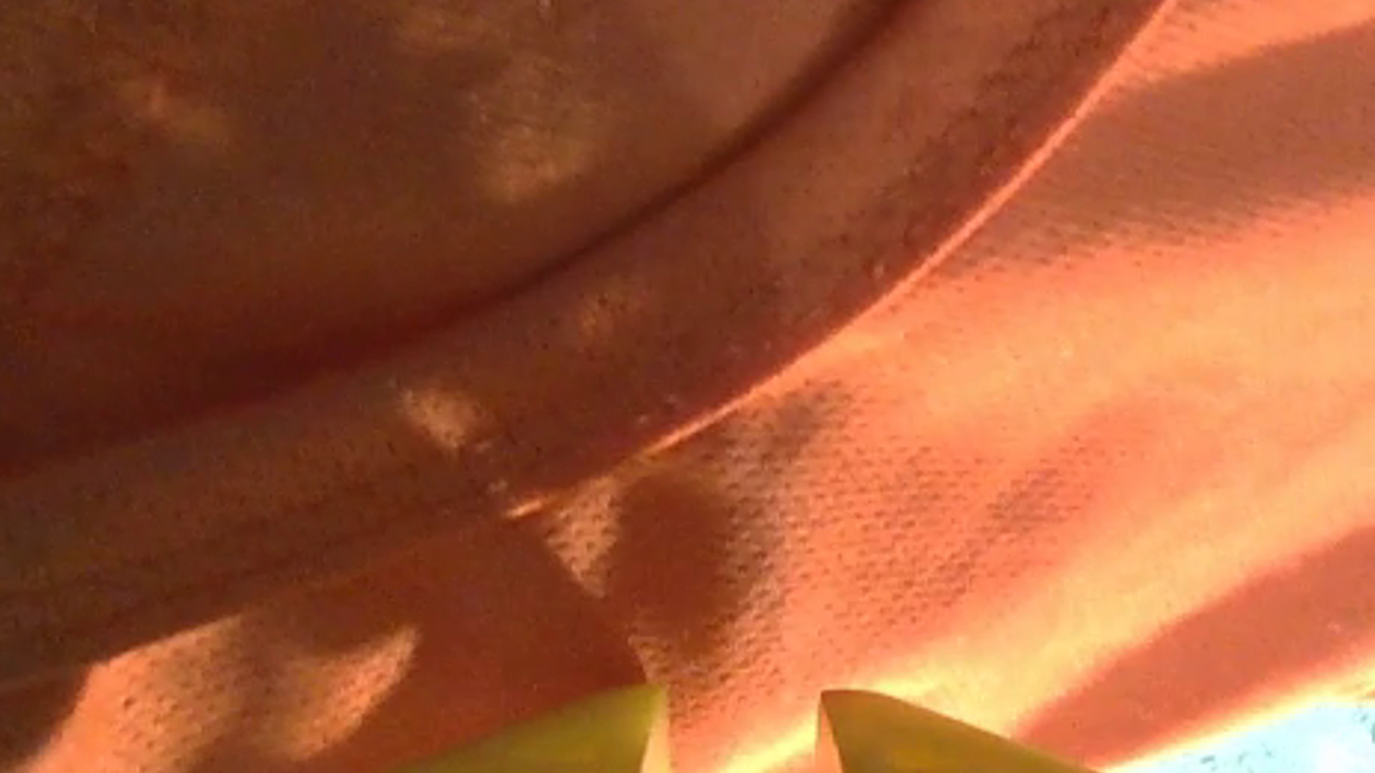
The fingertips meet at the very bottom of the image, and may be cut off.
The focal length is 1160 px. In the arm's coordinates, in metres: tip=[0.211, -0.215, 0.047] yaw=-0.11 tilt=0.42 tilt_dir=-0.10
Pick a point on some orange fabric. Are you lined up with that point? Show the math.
Orange fabric: at (520, 167)
Where the gripper would land: (668, 621)
Offset right in the picture ≈ -0.009 m
Offset up in the picture ≈ 0.042 m
Picture right, in the arm's axes = (cos(yaw), sin(yaw)) = (cos(-0.11), sin(-0.11)) = (0.994, -0.110)
Picture up, in the arm's axes = (-sin(yaw), cos(yaw)) = (0.110, 0.994)
Move = offset right · picture right + offset up · picture up = -0.009 · (0.994, -0.110) + 0.042 · (0.110, 0.994) = (-0.004, 0.043) m
Target = tip + move = (0.211, -0.215) + (-0.004, 0.043) = (0.207, -0.172) m
Length of the move = √((-0.004)² + 0.043²) = 0.043 m
Lined up (within 0.02 m)? 0.043 ≥ 0.02, so no
